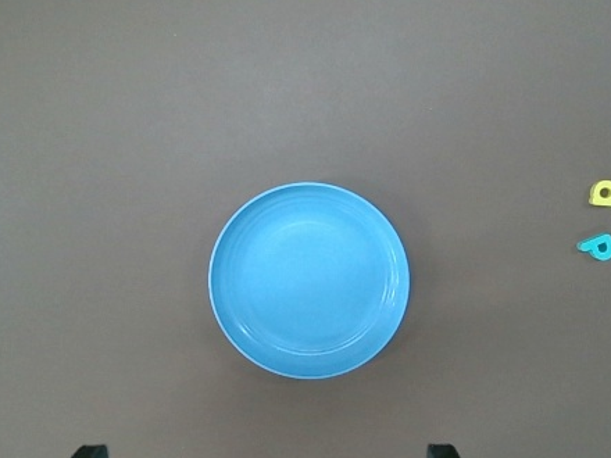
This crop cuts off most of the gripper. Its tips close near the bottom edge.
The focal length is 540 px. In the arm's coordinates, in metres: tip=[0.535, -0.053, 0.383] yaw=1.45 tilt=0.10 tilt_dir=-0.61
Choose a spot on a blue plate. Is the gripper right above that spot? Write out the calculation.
Blue plate: at (308, 268)
Going straight down, the gripper lands at: (311, 246)
Offset right in the picture ≈ -0.002 m
Offset up in the picture ≈ -0.022 m
Picture right, in the arm's axes = (cos(yaw), sin(yaw)) = (cos(1.45), sin(1.45)) = (0.121, 0.993)
Picture up, in the arm's axes = (-sin(yaw), cos(yaw)) = (-0.993, 0.121)
Move = offset right × picture right + offset up × picture up = -0.002 × (0.121, 0.993) + (-0.022) × (-0.993, 0.121) = (0.022, -0.005) m
Target = tip + move = (0.535, -0.053) + (0.022, -0.005) = (0.557, -0.058) m
Length of the move = √(0.022² + (-0.005)²) = 0.023 m
Lined up (within 0.02 m)? 0.023 ≥ 0.02, so no
